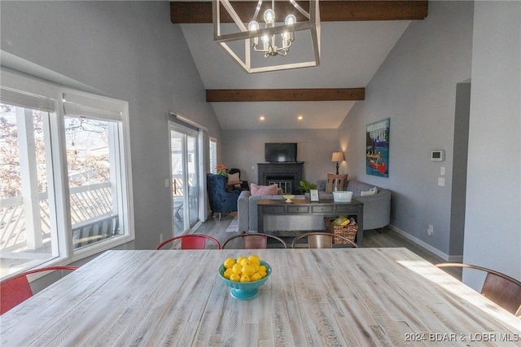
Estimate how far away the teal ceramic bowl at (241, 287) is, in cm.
108.5
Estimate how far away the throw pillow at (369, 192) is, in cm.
416.0
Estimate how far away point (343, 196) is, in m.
3.312
